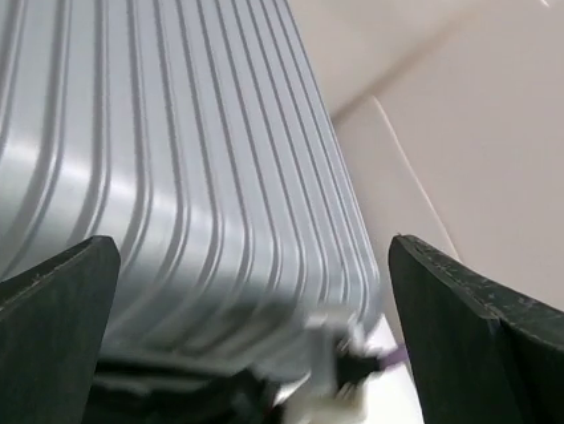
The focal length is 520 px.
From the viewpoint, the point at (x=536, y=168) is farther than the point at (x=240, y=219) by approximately 53.2 cm.
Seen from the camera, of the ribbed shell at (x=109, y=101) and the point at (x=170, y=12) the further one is the point at (x=170, y=12).
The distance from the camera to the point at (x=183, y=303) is 25.6 cm.
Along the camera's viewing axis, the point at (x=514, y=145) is 83.9 cm out.
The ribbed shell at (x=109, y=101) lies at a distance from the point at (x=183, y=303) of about 10.6 cm.
